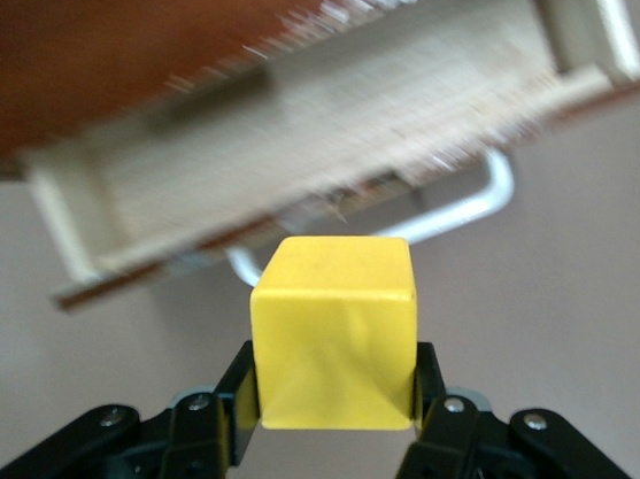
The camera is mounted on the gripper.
Does the yellow block surpass 7 cm in width? -> no
Tell which is farther away: the white handle or the yellow block. -> the white handle
